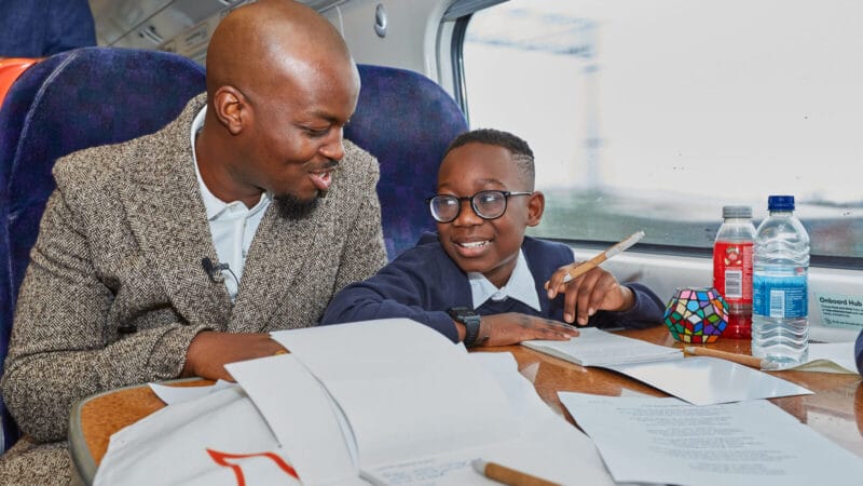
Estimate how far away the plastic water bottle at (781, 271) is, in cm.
116.9
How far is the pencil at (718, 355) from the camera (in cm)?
110.6
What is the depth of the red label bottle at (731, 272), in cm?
136.6
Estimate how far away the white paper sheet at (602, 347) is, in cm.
117.1
